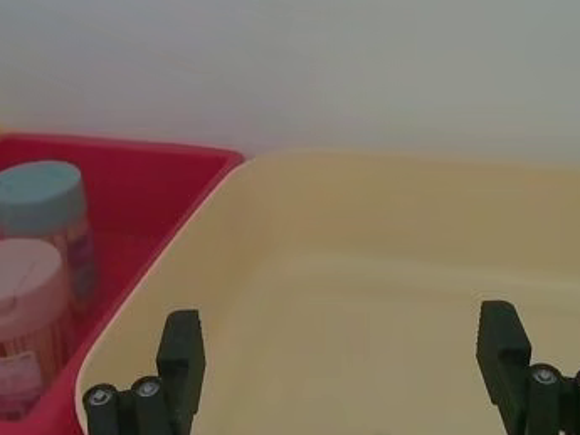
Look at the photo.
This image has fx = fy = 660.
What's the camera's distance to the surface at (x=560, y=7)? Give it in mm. It's 339 millimetres away.
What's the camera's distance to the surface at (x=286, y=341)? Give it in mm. It's 357 millimetres away.
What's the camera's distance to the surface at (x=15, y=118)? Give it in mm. It's 462 millimetres away.
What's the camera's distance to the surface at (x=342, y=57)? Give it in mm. It's 392 millimetres away.
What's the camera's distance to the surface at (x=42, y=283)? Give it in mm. It's 271 millimetres away.
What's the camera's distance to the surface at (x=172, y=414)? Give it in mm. It's 146 millimetres away.
